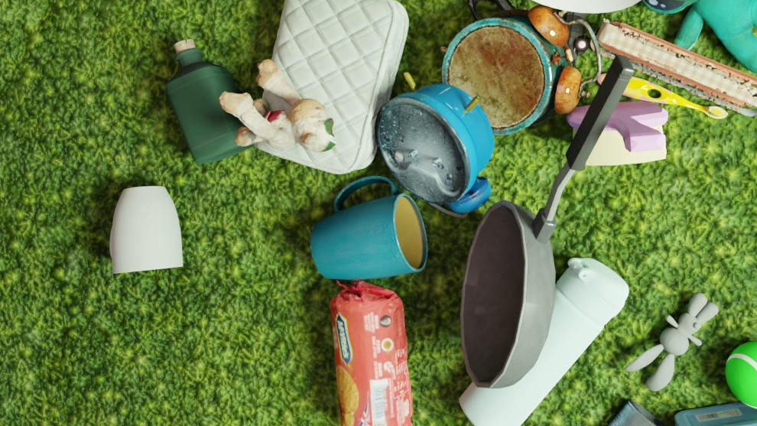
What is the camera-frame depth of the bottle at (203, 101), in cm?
76.0
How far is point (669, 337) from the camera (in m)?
0.706
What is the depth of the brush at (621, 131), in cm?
62.5
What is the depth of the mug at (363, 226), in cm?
74.0
